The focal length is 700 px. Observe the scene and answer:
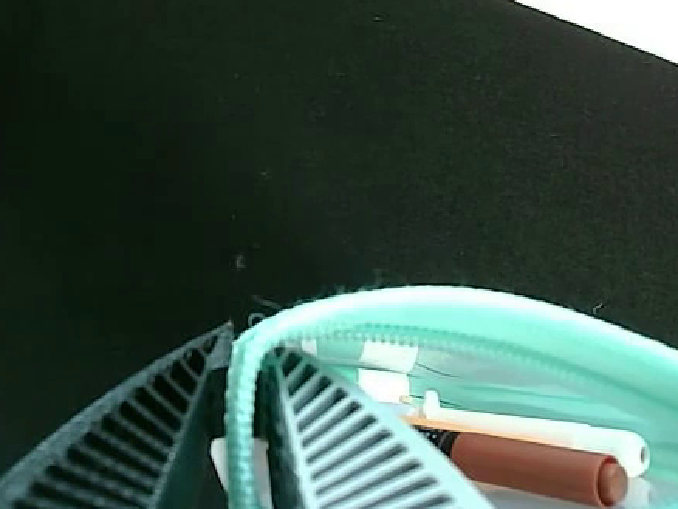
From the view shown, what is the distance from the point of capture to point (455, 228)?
1.042ft

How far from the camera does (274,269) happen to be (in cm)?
29.0

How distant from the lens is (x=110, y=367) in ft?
0.865

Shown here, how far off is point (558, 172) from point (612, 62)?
0.223 feet

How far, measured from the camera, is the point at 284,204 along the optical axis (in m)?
0.296

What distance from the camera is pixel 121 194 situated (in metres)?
0.276

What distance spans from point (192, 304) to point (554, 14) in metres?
0.225

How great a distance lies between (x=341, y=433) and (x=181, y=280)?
18.6 centimetres

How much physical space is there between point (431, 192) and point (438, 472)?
0.766ft

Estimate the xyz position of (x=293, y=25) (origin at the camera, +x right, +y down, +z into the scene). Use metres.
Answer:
(-0.020, -0.102, 0.311)

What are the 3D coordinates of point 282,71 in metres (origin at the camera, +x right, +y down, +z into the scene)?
(-0.025, -0.080, 0.305)

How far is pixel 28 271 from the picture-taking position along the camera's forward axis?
26.1cm

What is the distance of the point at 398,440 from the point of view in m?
0.098

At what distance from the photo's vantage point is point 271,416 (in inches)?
4.52

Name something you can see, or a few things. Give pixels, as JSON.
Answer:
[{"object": "brown marker", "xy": [536, 466]}, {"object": "zip track", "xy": [246, 339]}, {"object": "white pen", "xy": [536, 427]}]
